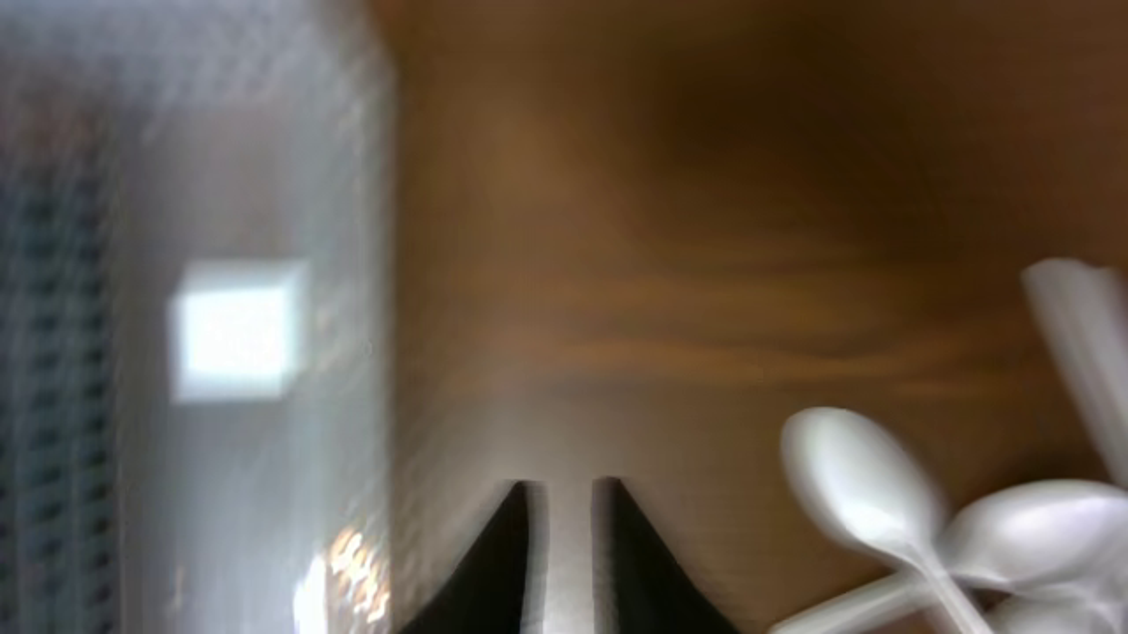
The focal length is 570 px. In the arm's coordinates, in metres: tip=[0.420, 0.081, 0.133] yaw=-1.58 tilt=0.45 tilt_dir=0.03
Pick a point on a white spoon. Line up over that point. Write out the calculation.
White spoon: pixel (859, 483)
Where the gripper would land: (566, 403)
Offset right in the picture: about 0.122 m
Offset up in the picture: about -0.033 m
Picture right, in the arm's axes = (cos(yaw), sin(yaw)) = (cos(-1.58), sin(-1.58)) = (-0.009, -1.000)
Picture up, in the arm's axes = (-sin(yaw), cos(yaw)) = (1.000, -0.009)
Move = offset right * picture right + offset up * picture up = 0.122 * (-0.009, -1.000) + (-0.033) * (1.000, -0.009) = (-0.034, -0.122) m
New position = tip + move = (0.420, 0.081) + (-0.034, -0.122) = (0.386, -0.041) m
Distance to move = sqrt((-0.034)^2 + (-0.122)^2) = 0.127 m
Lined up before moving (within 0.02 m)? 0.127 >= 0.02, so no
